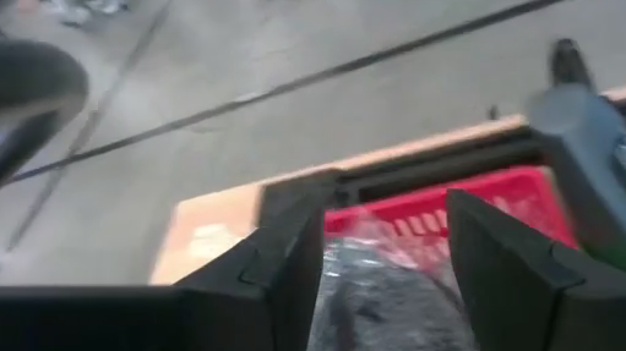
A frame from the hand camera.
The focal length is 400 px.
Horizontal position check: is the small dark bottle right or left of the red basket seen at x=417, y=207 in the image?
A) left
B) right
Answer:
B) right
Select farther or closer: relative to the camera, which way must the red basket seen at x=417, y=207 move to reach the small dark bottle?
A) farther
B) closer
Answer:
B) closer
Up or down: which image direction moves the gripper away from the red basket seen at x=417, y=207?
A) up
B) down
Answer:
A) up
